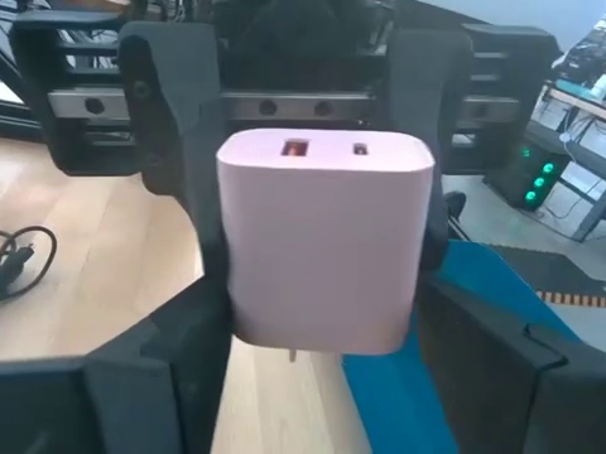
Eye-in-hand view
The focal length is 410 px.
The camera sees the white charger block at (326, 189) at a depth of 0.076 metres.
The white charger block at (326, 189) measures 0.039 metres across.
